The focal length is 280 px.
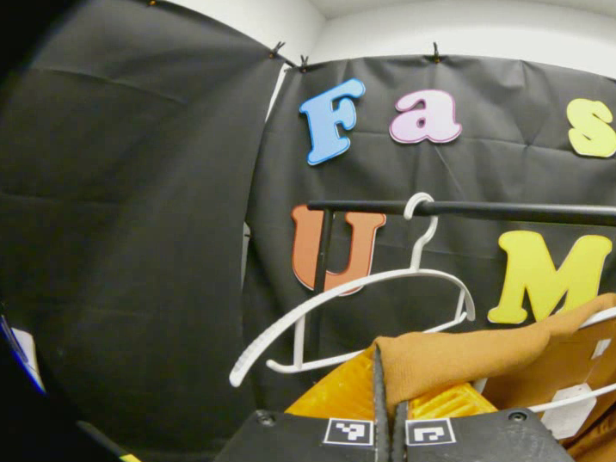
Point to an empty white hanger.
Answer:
[360, 306]

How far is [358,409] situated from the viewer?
0.080 metres

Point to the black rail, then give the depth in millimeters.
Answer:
(532, 213), 155 millimeters

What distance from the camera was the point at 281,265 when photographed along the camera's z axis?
0.857 meters

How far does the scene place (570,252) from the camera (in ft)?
1.354

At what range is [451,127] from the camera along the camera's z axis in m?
0.620

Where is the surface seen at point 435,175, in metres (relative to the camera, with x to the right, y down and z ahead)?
(0.321, -0.164, 0.636)

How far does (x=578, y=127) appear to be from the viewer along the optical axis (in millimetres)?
417

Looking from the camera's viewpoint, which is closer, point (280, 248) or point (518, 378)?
point (518, 378)

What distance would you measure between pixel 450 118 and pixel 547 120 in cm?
28.8

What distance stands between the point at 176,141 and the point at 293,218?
447 millimetres

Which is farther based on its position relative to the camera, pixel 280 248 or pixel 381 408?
pixel 280 248

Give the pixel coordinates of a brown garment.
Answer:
[532, 354]

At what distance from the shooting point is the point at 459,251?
0.572 meters

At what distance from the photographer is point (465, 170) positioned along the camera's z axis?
0.595 meters

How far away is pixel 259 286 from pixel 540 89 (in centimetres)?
113.9

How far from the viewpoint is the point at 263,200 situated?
881mm

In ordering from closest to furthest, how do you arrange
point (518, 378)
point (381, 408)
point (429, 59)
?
point (381, 408) → point (518, 378) → point (429, 59)

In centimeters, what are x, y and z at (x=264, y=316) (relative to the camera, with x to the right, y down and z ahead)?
(-16.2, 32.2, 89.8)

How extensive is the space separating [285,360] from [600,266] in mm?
972
